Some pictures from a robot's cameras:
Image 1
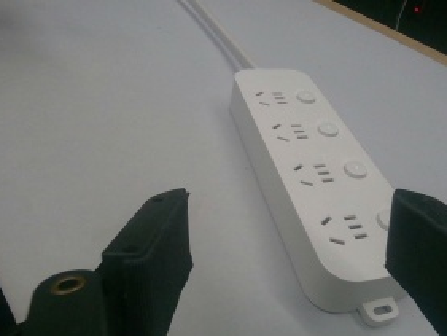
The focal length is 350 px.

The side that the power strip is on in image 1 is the right.
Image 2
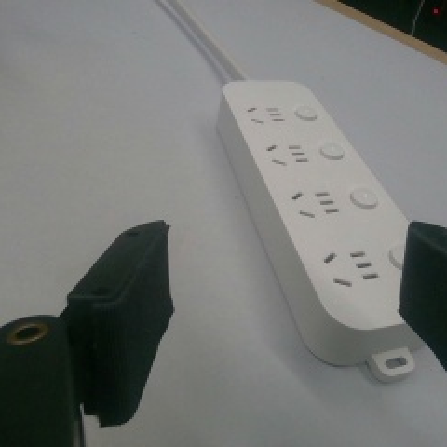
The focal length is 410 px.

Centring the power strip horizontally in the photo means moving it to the left.
